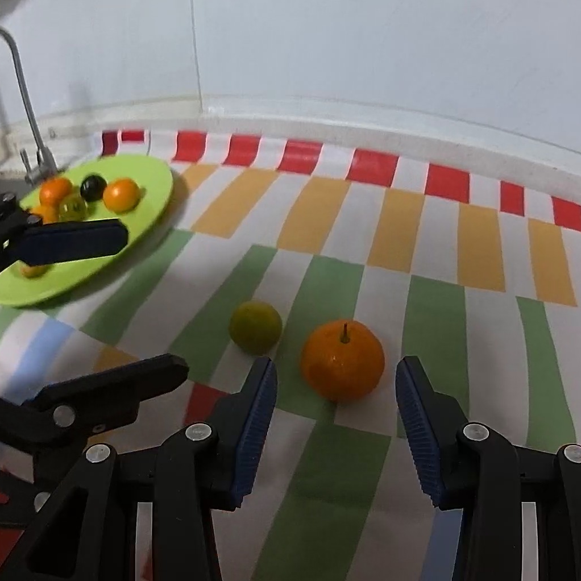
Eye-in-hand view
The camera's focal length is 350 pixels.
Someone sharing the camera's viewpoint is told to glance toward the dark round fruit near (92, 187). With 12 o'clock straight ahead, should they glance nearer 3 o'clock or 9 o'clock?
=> 9 o'clock
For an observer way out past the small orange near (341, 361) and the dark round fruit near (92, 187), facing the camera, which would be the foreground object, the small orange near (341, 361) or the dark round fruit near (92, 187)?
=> the dark round fruit
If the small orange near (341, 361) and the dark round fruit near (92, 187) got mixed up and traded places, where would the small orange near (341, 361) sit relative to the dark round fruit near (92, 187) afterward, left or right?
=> left
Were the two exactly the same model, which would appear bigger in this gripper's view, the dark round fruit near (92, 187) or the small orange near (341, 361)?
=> the small orange
